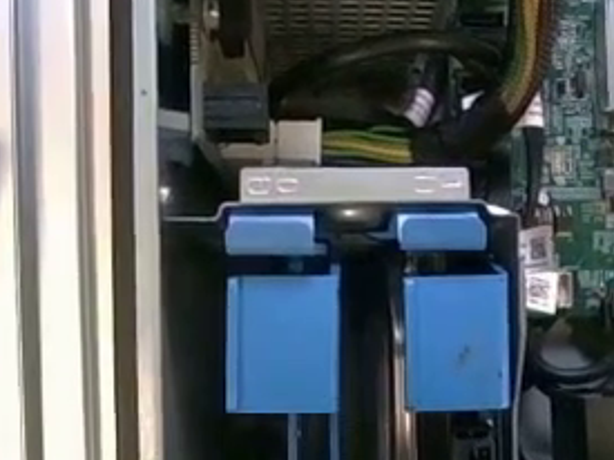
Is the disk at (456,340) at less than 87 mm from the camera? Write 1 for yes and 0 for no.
0

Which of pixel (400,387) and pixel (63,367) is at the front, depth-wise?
Pixel (400,387)

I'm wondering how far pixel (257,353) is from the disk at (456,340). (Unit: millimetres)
38 mm

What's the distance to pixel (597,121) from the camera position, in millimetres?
311 mm

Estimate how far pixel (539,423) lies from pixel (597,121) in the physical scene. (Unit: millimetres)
111 mm

